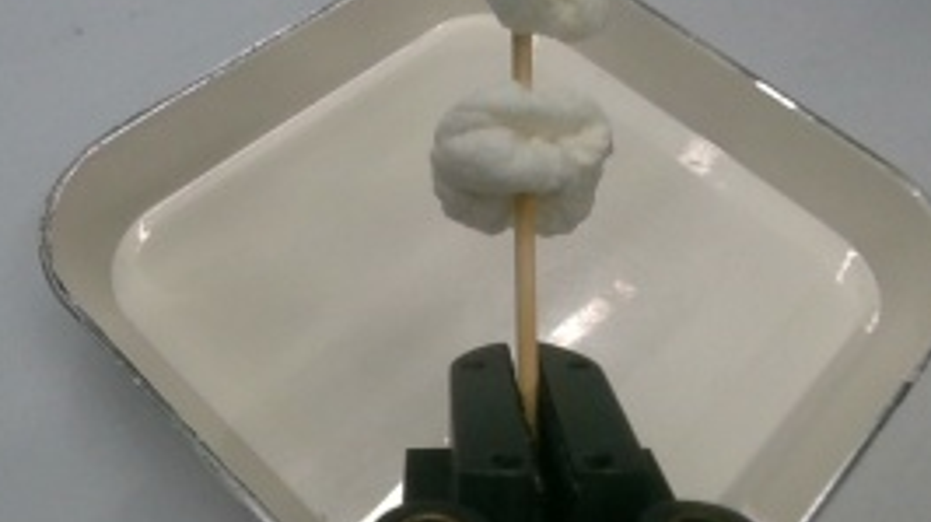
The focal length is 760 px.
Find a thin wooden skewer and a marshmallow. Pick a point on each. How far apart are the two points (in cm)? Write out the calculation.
Thin wooden skewer: at (526, 211), depth ≈ 9.9 cm
Marshmallow: at (523, 141), depth ≈ 9.6 cm
Difference across the image ≈ 0.8 cm
Depth difference = 9.9 - 9.6 = 0.3 cm
Total distance = √(difference across the image² + depth difference²) = √(0.8² + 0.3²) = 0.9 cm
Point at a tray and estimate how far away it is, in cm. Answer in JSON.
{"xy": [260, 261], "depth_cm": 16.5}
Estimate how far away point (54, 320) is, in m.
0.157
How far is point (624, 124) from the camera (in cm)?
19.3
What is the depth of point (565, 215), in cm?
10.2
